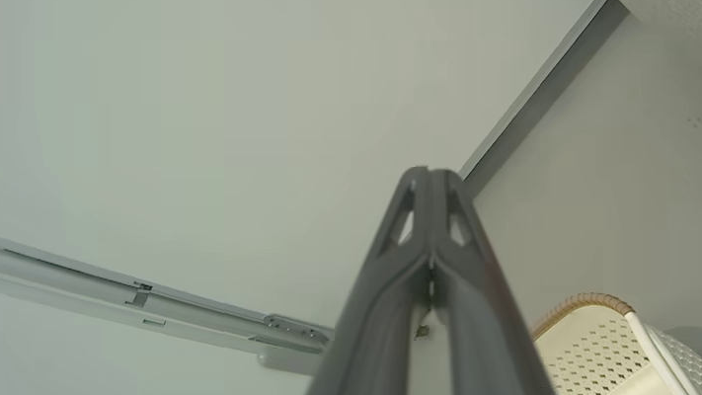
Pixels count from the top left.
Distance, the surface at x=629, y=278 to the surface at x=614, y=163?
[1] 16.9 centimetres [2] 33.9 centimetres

[1]

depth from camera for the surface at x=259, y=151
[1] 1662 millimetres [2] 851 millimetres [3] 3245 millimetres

[2]

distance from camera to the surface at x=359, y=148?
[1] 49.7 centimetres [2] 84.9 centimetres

[2]

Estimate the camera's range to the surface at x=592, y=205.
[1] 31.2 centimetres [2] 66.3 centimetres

[2]

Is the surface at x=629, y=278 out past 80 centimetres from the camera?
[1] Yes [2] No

[2]

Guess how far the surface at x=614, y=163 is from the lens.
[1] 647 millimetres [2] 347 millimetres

[1]

